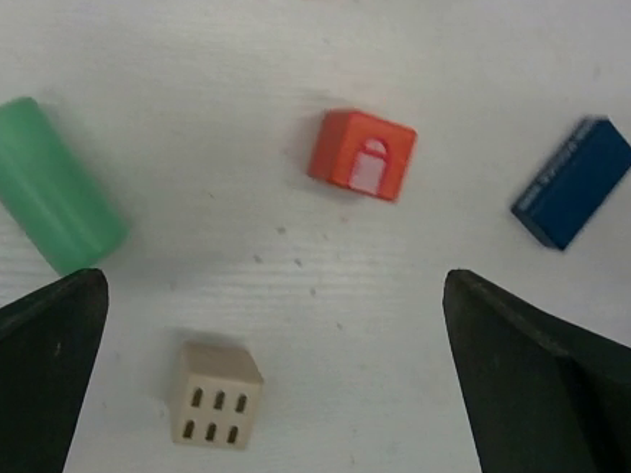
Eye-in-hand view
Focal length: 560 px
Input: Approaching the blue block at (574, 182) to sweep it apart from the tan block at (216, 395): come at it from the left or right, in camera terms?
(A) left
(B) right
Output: A
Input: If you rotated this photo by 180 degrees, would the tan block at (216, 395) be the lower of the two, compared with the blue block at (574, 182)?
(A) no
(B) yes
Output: A
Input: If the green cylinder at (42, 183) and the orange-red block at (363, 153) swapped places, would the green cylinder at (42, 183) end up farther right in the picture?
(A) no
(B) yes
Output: B
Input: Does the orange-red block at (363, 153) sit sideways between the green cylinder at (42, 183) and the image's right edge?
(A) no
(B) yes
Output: B
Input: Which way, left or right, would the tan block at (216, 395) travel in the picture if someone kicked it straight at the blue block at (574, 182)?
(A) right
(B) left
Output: A
